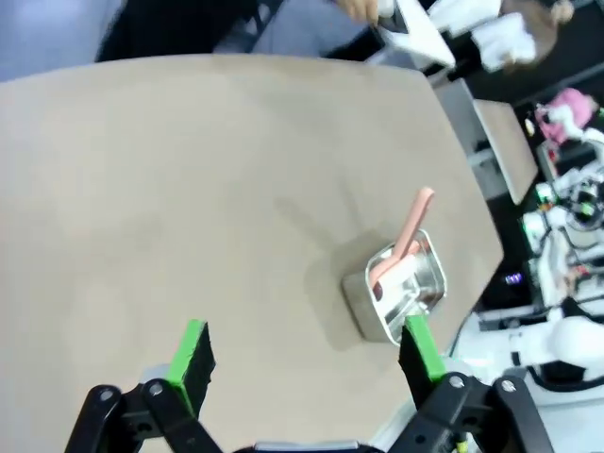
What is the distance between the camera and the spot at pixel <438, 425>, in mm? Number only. 76
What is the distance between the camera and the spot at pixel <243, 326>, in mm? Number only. 355
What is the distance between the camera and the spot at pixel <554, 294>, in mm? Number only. 1588
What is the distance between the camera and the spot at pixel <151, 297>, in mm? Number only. 303
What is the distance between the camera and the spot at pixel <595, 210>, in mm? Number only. 640
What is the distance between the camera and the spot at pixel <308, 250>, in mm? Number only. 438
